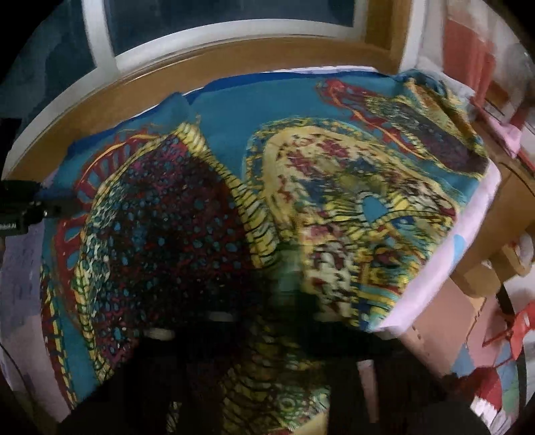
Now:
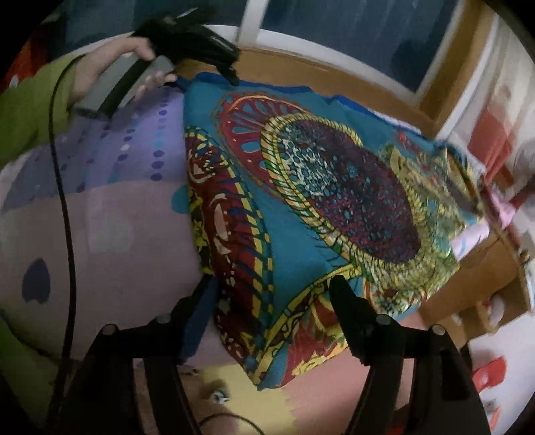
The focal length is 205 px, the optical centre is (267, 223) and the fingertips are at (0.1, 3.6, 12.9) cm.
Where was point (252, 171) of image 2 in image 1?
[67, 297]
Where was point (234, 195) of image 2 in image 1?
[51, 336]
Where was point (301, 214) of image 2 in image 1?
[89, 347]
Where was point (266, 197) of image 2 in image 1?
[72, 329]
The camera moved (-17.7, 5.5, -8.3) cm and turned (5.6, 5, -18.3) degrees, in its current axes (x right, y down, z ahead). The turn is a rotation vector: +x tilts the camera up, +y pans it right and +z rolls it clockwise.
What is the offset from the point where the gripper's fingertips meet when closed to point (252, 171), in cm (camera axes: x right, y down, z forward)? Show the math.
In image 1: (67, 297)
Lens distortion: too large to triangulate
Estimated depth ≈ 17.5 cm
Right of the camera = (x - centre x) · depth / focal length = (252 - 267) · 17.5 / 205 = -1.3 cm
Down from the camera = (y - centre y) · depth / focal length = (171 - 223) · 17.5 / 205 = -4.4 cm
From the fingertips = (right, down, depth) - fingertips = (-1.3, -4.4, 17.5) - (0.1, 3.6, 12.9) = (-1.4, -8.0, 4.6) cm
Between the fingers? no
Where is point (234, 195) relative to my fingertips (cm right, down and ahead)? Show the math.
In image 1: (51, 336)
Lens distortion: too large to triangulate
Estimated depth ≈ 14.9 cm
Right of the camera = (x - centre x) · depth / focal length = (234 - 267) · 14.9 / 205 = -2.4 cm
Down from the camera = (y - centre y) · depth / focal length = (195 - 223) · 14.9 / 205 = -2.0 cm
From the fingertips = (right, down, depth) - fingertips = (-2.4, -2.0, 14.9) - (0.1, 3.6, 12.9) = (-2.5, -5.6, 2.0) cm
Between the fingers? no
